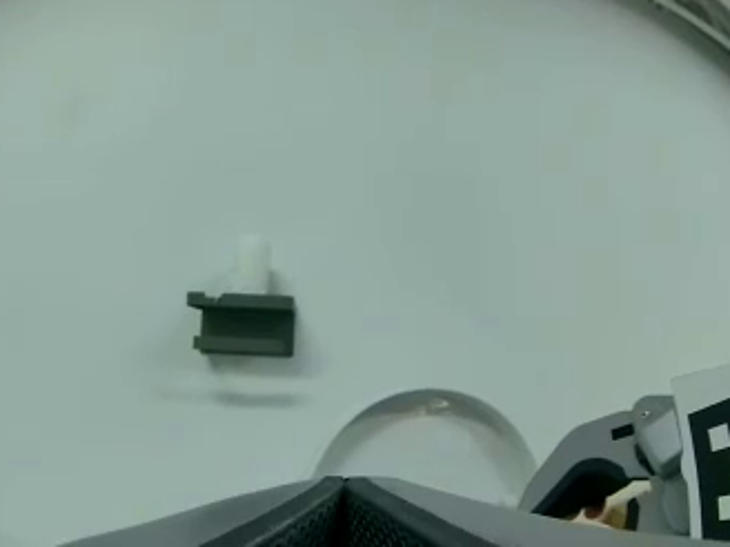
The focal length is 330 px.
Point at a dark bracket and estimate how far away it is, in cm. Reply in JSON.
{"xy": [241, 321], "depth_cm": 57.2}
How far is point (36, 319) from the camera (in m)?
0.546
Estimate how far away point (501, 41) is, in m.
0.727
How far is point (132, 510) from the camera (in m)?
0.521
